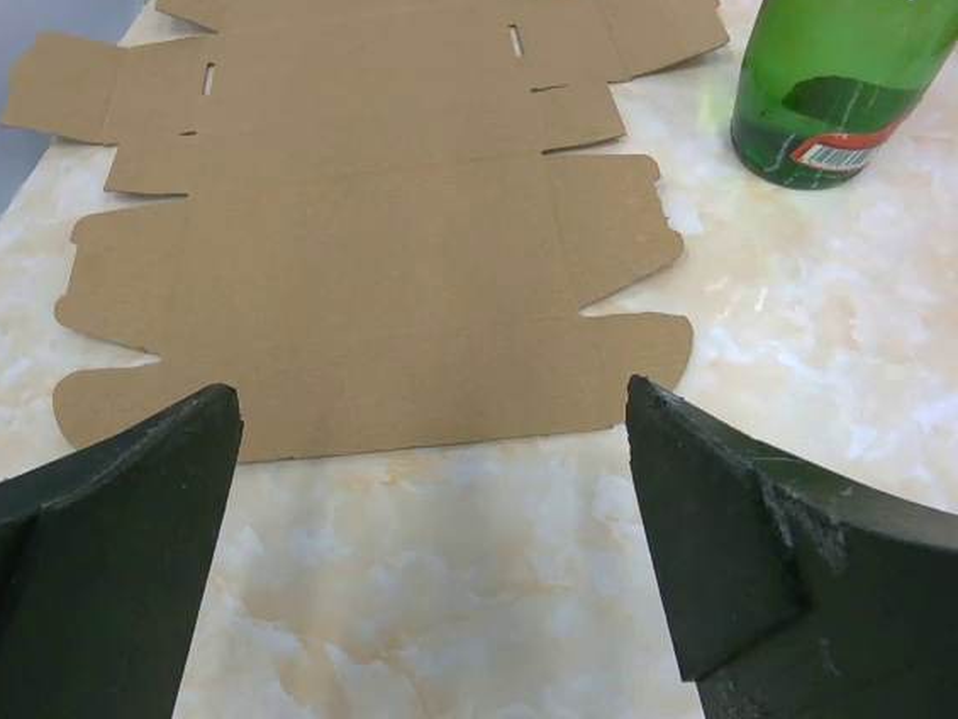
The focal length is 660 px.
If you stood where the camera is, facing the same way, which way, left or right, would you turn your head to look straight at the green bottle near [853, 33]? Right
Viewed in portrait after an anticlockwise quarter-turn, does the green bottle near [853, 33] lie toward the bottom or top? Top
